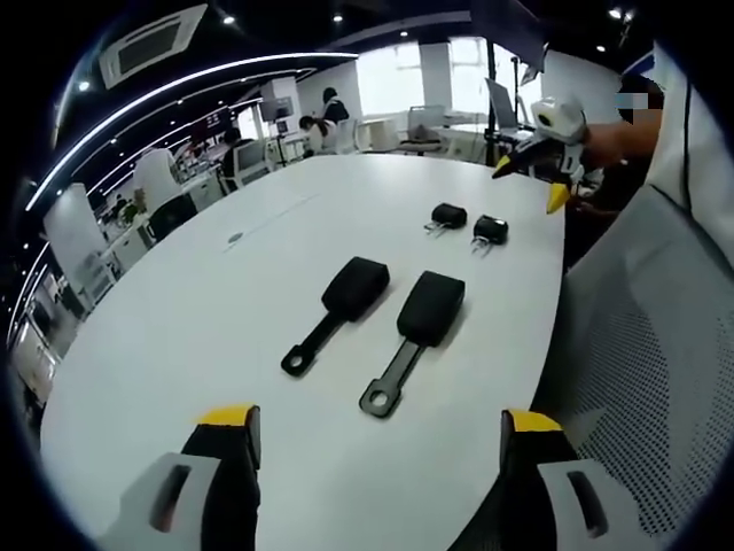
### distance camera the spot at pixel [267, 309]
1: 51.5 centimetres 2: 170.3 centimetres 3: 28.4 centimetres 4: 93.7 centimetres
3

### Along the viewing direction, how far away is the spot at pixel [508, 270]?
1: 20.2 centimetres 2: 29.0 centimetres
2

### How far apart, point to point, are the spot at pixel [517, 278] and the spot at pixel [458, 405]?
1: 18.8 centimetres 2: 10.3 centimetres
1

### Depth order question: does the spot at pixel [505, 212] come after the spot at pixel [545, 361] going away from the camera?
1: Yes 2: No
1

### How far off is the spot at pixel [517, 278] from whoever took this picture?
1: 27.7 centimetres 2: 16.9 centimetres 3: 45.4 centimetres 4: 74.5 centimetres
1

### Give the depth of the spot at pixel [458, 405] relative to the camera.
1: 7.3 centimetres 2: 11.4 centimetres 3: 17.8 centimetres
3

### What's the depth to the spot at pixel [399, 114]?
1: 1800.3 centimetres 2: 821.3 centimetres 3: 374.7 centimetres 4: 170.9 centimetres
3

